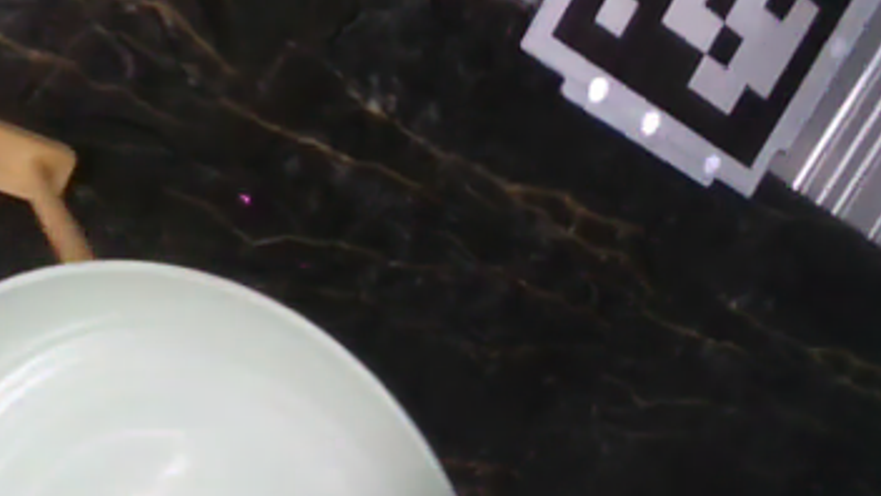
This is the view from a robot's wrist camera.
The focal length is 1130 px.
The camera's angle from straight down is 35°.
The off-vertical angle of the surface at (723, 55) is 89°.
